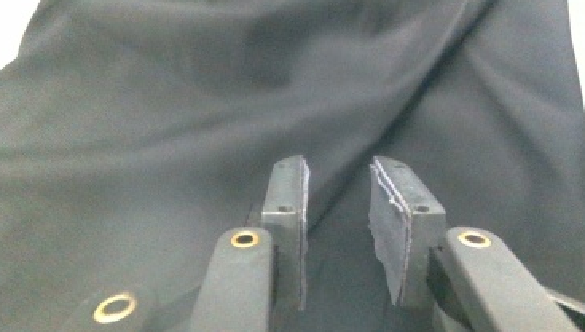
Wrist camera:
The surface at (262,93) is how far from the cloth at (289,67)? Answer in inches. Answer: 0.8in
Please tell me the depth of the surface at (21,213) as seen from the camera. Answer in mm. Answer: 172mm
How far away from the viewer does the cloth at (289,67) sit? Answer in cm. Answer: 18.0cm
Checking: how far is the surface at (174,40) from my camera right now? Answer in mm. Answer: 188mm
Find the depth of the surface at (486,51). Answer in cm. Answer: 16.6cm
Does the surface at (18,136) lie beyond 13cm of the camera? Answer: yes
